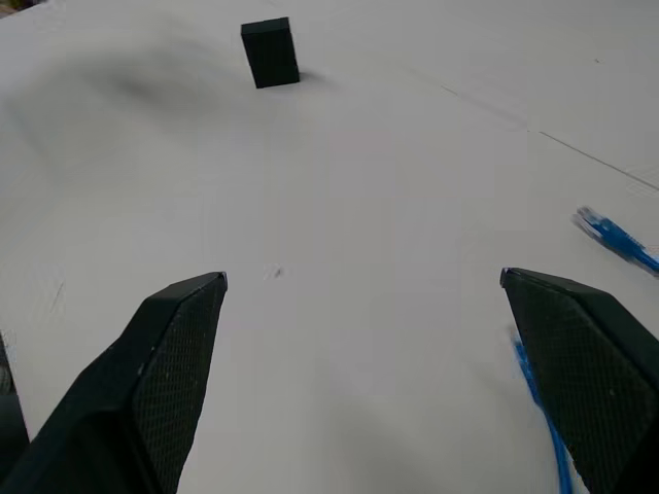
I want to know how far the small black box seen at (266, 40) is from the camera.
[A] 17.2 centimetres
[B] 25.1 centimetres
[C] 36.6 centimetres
C
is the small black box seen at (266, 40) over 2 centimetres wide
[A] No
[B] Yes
B
